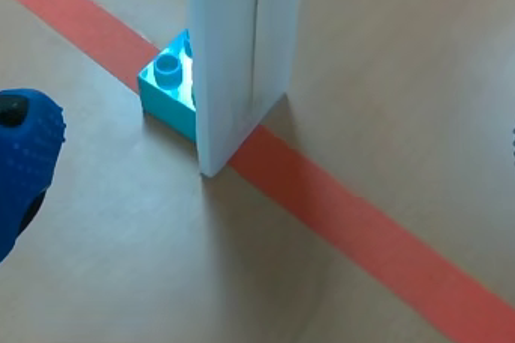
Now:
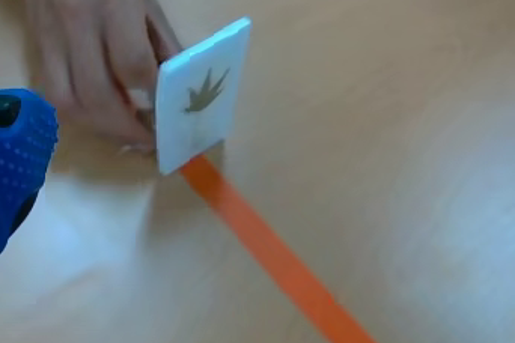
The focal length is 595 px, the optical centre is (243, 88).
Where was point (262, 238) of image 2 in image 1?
[388, 247]
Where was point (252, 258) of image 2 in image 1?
[380, 287]
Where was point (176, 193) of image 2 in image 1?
[225, 202]
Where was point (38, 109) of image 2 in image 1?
on the gripper
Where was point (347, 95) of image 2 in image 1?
out of view
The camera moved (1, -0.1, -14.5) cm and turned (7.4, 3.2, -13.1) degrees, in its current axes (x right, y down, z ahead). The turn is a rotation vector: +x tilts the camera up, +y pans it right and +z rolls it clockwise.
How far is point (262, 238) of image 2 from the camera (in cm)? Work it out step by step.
Same point in image 1: (388, 247)
Lens distortion: small
Corrected for the turn = (388, 247) rotated by (-7.4, -3.2, 13.1) degrees = (309, 357)
Parallax in y = 357 - 238 = 119 px
Pixels from centre = 357 - 88 = 269 px
Depth = (focal length * move down - pixels from centre * move ahead) / parallax = (595 * (-0.1) - 269 * (-14.5)) / 119 = (-59.5 - (-3900.5)) / 119 = 3841 / 119 = 32.3 cm
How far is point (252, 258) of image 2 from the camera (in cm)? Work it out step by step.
Same point in image 1: (380, 287)
Lens distortion: small
Corrected for the turn = (380, 287) rotated by (-7.4, -3.2, 13.1) degrees = (293, 398)
Parallax in y = 398 - 258 = 140 px
Pixels from centre = 398 - 88 = 310 px
Depth = (focal length * move down - pixels from centre * move ahead) / parallax = (595 * (-0.1) - 310 * (-14.5)) / 140 = (-59.5 - (-4495)) / 140 = 4435.5 / 140 = 31.7 cm
